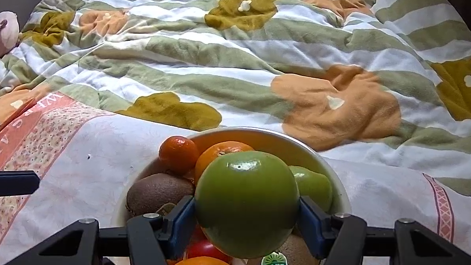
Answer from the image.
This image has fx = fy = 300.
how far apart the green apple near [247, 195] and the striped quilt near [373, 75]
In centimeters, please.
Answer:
Roughly 60.4 centimeters in a straight line.
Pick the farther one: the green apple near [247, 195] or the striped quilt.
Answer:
The striped quilt lies farther out.
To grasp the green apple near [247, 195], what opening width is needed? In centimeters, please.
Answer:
Maybe 4.7 centimeters.
